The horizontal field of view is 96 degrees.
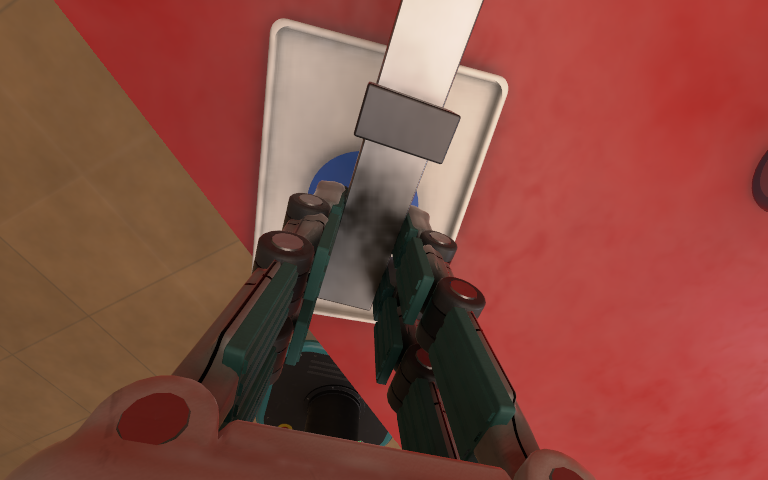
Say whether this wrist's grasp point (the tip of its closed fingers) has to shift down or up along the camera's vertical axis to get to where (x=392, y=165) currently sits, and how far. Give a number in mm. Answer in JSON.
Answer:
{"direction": "up", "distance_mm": 37}

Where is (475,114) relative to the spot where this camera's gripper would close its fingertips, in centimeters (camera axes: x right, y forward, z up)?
(6.4, 5.6, 8.2)

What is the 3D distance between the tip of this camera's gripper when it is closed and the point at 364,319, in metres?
0.121

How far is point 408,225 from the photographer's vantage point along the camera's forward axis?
0.453 ft

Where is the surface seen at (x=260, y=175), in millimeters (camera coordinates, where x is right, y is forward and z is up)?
(-74, 208, 39)

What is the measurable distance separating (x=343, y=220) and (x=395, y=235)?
0.074 ft

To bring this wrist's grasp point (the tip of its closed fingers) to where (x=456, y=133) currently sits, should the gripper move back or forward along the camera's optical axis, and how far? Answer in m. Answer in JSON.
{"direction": "forward", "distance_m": 0.060}

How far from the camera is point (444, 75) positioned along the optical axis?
0.433ft

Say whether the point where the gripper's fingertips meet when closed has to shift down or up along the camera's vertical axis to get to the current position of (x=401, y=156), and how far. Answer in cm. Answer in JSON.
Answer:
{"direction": "up", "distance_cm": 4.0}

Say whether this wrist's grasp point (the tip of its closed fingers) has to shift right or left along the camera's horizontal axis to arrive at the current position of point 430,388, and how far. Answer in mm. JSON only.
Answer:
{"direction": "right", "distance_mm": 24}

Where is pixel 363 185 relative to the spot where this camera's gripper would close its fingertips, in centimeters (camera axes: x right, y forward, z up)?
(0.2, -1.2, 3.0)

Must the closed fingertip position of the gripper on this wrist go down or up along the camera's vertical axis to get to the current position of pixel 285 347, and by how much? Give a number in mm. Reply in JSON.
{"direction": "down", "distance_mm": 24}

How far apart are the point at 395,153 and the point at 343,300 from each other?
0.071m

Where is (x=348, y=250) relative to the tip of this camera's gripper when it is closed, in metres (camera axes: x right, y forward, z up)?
(-0.005, 0.001, 0.004)

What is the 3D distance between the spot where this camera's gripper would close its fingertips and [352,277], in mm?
11

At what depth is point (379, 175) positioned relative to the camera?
0.443 ft

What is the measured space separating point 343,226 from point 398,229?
0.023 meters

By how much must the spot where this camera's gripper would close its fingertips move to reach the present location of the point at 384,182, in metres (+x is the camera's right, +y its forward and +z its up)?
(0.011, -0.012, 0.031)

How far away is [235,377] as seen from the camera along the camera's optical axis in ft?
0.198

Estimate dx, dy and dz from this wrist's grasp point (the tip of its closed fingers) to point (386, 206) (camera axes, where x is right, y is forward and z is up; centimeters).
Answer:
(1.1, -0.8, 2.2)
